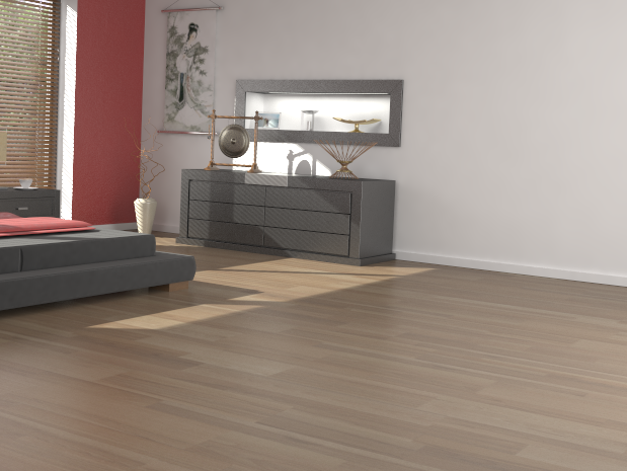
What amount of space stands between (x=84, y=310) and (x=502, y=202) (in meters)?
3.21

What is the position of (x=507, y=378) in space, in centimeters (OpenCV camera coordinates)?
(74, 54, 343)

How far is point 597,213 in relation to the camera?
6.02 m

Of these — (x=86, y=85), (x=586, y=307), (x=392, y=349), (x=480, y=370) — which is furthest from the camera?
(x=86, y=85)

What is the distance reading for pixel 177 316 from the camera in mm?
4361

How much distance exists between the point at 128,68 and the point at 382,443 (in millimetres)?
6111

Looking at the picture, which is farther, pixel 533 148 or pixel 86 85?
pixel 86 85

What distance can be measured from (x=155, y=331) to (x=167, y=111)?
438 cm

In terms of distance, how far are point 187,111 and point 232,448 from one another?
5.71 metres

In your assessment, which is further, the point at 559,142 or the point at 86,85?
the point at 86,85

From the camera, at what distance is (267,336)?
3.99m

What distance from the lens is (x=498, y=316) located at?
469 cm

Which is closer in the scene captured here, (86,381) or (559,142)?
(86,381)

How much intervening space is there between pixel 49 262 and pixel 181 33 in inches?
155

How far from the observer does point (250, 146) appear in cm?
759

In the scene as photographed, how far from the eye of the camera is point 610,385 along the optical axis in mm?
3384

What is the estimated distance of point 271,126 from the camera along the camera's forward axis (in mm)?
7595

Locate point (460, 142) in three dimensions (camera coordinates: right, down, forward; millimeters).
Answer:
(1077, -683, 6537)

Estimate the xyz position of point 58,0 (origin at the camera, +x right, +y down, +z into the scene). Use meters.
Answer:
(-2.16, -1.99, 7.57)

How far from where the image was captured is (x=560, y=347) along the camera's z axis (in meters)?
4.00

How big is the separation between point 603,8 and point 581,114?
2.36ft

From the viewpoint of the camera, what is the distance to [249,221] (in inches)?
273

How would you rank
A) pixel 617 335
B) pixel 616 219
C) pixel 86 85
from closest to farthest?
pixel 617 335
pixel 616 219
pixel 86 85
